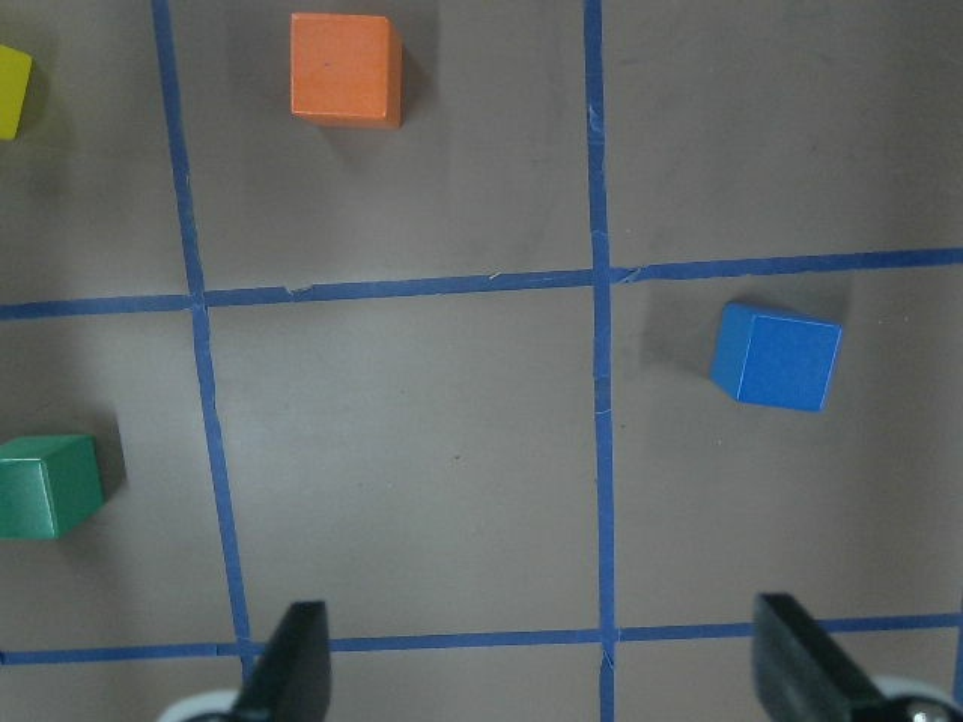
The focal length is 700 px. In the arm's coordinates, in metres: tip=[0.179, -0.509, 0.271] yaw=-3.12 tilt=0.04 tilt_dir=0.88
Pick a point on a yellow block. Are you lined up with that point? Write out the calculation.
Yellow block: at (15, 63)
Spot straight below the gripper: (516, 391)
Error right in the image ≈ -0.276 m
Error up in the image ≈ 0.198 m
Image right, in the arm's axes = (cos(yaw), sin(yaw)) = (cos(-3.12), sin(-3.12)) = (-1.000, -0.022)
Image up, in the arm's axes = (-sin(yaw), cos(yaw)) = (0.022, -1.000)
Move = error right · image right + error up · image up = -0.276 · (-1.000, -0.022) + 0.198 · (0.022, -1.000) = (0.280, -0.192) m
New position = tip + move = (0.179, -0.509) + (0.280, -0.192) = (0.459, -0.701) m
Length of the move = √(0.280² + (-0.192)²) = 0.340 m
Lined up (within 0.02 m)? 0.340 ≥ 0.02, so no
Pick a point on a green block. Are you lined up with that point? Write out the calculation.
Green block: at (51, 489)
Spot straight below the gripper: (516, 391)
Error right in the image ≈ -0.270 m
Error up in the image ≈ -0.043 m
Image right, in the arm's axes = (cos(yaw), sin(yaw)) = (cos(-3.12), sin(-3.12)) = (-1.000, -0.022)
Image up, in the arm's axes = (-sin(yaw), cos(yaw)) = (0.022, -1.000)
Move = error right · image right + error up · image up = -0.270 · (-1.000, -0.022) + (-0.043) · (0.022, -1.000) = (0.269, 0.049) m
New position = tip + move = (0.179, -0.509) + (0.269, 0.049) = (0.448, -0.460) m
Length of the move = √(0.269² + 0.049²) = 0.273 m
Lined up (within 0.02 m)? 0.273 ≥ 0.02, so no
